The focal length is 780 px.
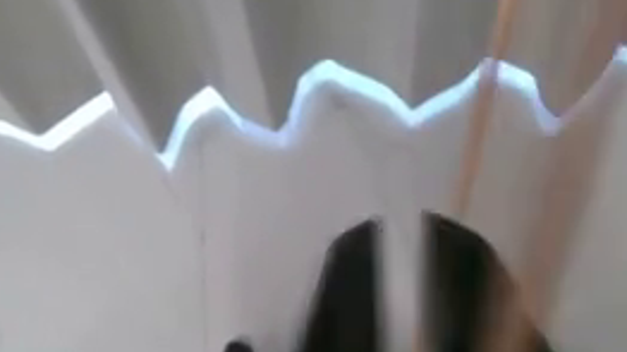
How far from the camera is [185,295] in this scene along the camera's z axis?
1.082 metres

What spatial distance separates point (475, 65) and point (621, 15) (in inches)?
8.40

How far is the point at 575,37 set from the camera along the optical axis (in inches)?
40.32

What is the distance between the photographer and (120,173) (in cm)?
115.7

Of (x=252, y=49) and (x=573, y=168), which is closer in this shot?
(x=252, y=49)

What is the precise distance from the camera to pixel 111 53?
0.957 metres

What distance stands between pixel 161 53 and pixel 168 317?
0.353 m

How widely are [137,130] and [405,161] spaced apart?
1.263ft

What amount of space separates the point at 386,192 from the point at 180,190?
29.8 cm

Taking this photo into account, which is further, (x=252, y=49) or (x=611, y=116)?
(x=611, y=116)

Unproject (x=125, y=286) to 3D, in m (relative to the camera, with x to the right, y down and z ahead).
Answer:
(-0.264, 0.156, 1.092)

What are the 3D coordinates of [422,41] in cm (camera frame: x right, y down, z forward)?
(13.8, -16.7, 100.1)

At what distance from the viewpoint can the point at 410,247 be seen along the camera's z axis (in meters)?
1.088

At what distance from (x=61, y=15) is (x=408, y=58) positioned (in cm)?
43.7

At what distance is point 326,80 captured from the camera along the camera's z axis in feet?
3.842

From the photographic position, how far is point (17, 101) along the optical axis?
1095mm

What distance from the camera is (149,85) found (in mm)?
1049

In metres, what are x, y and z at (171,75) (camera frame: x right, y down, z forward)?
(-0.188, -0.131, 1.060)

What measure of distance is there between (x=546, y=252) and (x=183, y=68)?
1.812 feet

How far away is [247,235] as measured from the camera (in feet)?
3.638
